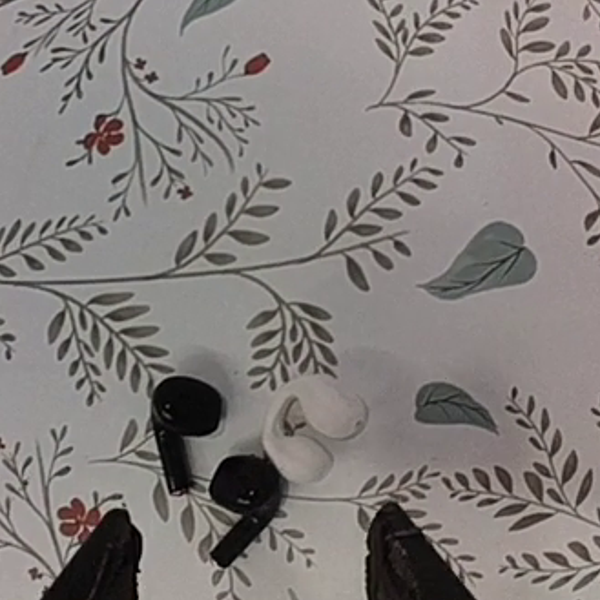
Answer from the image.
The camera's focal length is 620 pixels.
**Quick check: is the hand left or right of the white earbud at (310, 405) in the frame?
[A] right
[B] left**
B

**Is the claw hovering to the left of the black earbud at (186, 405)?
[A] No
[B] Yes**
A

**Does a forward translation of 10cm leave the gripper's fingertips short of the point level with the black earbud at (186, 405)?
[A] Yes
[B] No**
B

